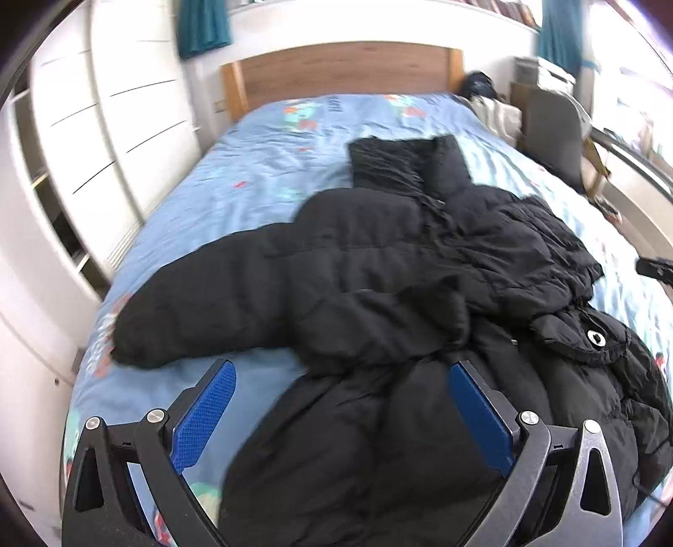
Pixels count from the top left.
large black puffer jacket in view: Yep
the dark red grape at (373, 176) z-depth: Not in view
